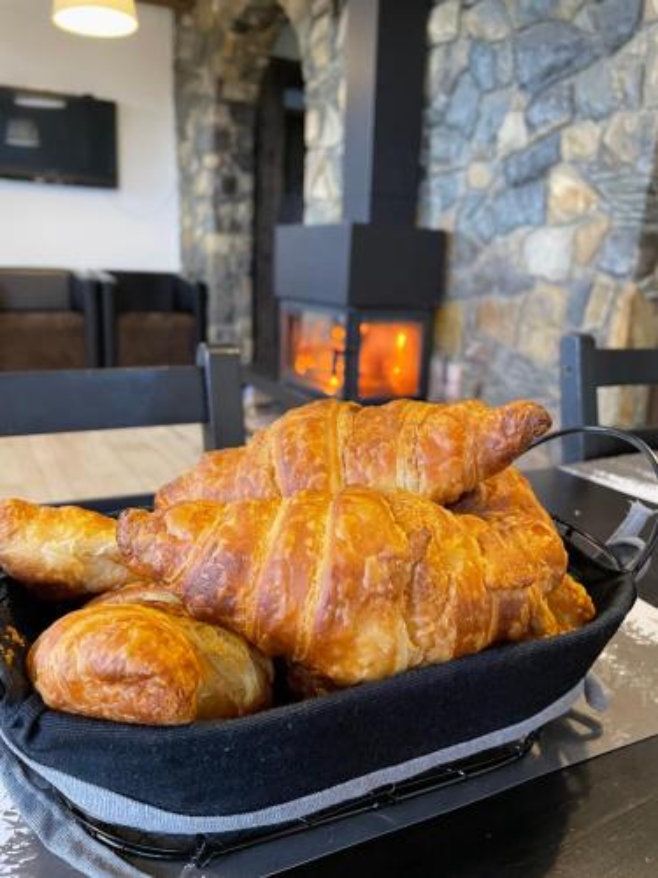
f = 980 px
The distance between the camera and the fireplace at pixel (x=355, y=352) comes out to 440 centimetres.
